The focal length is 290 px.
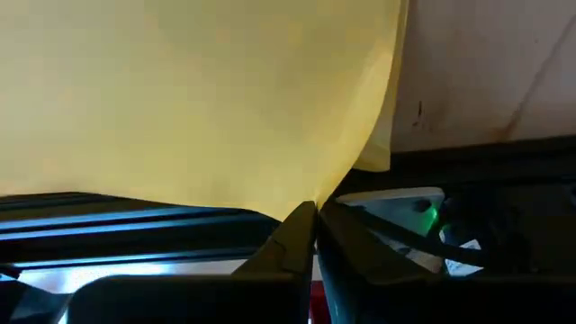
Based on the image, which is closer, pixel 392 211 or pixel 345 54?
pixel 345 54

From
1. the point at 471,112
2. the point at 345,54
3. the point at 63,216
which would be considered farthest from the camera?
the point at 63,216

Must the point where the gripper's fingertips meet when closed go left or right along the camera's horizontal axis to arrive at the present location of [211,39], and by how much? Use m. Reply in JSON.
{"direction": "left", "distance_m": 0.038}

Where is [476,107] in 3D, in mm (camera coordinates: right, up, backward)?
(80, 25, -124)

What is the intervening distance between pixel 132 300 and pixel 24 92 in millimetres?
129

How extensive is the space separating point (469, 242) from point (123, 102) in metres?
0.167

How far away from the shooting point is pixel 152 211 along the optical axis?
16.0 cm

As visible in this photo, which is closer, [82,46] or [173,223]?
[82,46]

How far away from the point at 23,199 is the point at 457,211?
0.769 feet

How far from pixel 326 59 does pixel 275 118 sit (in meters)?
0.033

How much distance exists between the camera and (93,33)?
10.1 cm

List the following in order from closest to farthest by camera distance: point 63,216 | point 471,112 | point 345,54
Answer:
point 345,54
point 471,112
point 63,216

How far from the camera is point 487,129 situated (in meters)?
0.134

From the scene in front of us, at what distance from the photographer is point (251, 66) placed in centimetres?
10.9

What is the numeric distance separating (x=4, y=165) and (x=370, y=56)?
0.598ft

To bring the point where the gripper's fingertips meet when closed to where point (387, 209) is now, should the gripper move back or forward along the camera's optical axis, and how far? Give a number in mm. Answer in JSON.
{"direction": "forward", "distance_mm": 30}

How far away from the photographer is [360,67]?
0.353 ft

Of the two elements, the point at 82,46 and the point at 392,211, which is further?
the point at 392,211

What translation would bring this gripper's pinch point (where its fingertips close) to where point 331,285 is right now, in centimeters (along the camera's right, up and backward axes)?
(0.2, -1.6, 2.4)

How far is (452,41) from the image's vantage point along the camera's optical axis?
10.1cm

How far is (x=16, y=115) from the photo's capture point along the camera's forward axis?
12.5cm

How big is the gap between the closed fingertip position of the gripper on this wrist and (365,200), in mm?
36

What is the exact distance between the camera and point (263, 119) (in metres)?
0.127

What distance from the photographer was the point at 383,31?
0.097 metres

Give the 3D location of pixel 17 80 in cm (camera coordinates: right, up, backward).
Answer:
(-10.6, 3.3, -11.2)

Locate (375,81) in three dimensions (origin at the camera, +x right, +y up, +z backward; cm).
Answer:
(3.2, 3.1, -11.0)

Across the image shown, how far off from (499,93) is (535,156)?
4.0 cm
